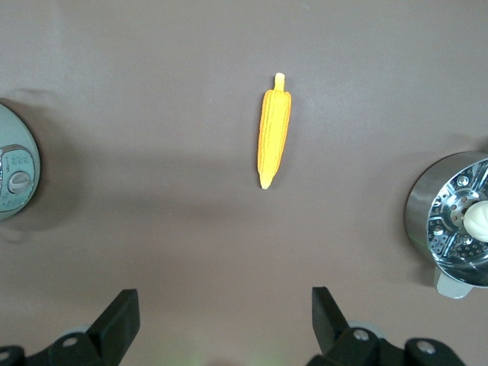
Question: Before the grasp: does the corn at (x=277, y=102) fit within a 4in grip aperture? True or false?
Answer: true

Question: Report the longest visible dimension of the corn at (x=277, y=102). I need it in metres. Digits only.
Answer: 0.209

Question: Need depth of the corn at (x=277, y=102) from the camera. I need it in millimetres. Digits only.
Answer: 511

